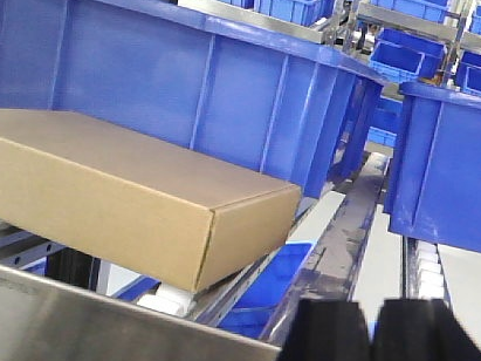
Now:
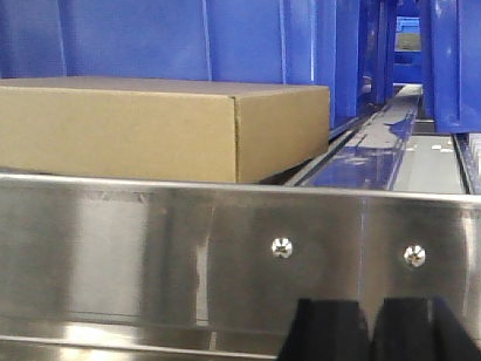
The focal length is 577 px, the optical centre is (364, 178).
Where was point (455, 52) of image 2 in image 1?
[423, 164]
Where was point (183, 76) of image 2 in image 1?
[165, 136]
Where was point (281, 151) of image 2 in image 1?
[242, 252]
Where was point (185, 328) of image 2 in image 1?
out of view
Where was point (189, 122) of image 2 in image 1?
[165, 222]
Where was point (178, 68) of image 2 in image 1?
[163, 127]
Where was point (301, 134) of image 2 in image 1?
[264, 233]
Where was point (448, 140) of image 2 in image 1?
[398, 241]
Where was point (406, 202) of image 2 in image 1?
out of view
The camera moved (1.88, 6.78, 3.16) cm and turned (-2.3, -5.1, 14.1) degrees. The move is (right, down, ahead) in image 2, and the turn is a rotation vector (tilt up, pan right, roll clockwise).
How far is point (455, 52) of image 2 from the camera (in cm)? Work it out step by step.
Match in image 1: (423, 164)
Lens distortion: small
With the camera's turn undone = (423, 164) rotated by (2.3, 5.1, -14.1) degrees = (467, 120)
Shift in y = 120 - 52 = 68 px
Pixels from centre = 120 - 178 = -58 px
Depth = (focal length * move down - pixels from centre * move ahead) / shift = (577 * 6.78 - (-58) * 3.16) / 68 = (3912.06 - (-183.28)) / 68 = 4095.34 / 68 = 60.2 cm
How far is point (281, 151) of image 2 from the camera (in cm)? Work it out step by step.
Match in image 1: (242, 252)
Lens distortion: small
With the camera's turn undone = (242, 252) rotated by (2.3, 5.1, -14.1) degrees = (313, 249)
Shift in y = 249 - 151 = 98 px
Pixels from centre = 249 - 178 = 71 px
Depth = (focal length * move down - pixels from centre * move ahead) / shift = (577 * 6.78 - 71 * 3.16) / 98 = (3912.06 - 224.36) / 98 = 3687.7 / 98 = 37.6 cm
